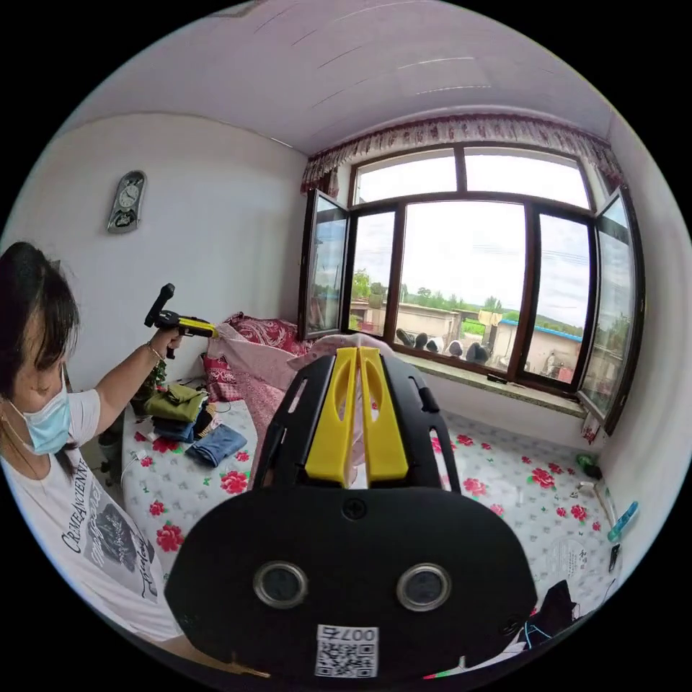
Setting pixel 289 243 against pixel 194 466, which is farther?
pixel 289 243

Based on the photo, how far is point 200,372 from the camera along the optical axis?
4.849 ft

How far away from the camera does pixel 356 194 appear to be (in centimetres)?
170.2

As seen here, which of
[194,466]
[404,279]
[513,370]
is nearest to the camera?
[194,466]

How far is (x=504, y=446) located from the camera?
1036 millimetres

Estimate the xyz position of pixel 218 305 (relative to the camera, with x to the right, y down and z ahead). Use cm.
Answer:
(-107.7, -40.4, 146.4)

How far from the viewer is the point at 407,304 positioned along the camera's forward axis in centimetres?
165.4

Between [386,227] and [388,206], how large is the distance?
0.665ft

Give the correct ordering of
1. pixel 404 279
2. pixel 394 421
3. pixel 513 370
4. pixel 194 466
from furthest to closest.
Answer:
pixel 404 279 > pixel 513 370 > pixel 194 466 > pixel 394 421

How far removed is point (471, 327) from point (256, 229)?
1.994 m

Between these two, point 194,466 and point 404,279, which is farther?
point 404,279

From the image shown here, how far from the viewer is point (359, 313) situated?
1978 mm

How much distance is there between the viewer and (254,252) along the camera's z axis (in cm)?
157.0

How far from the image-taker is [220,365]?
1.317m

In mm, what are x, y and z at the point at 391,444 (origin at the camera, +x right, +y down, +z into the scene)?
(16, 32, 66)

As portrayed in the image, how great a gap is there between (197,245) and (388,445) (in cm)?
183.7

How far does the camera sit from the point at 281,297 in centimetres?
190.6

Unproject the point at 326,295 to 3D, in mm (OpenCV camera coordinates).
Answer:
(-197, -538, 1808)

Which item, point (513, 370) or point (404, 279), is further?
point (404, 279)

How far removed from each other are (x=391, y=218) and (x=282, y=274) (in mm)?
1164

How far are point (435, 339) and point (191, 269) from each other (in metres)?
2.029

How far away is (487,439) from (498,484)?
41.6 cm

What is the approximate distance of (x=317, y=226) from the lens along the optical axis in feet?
4.963
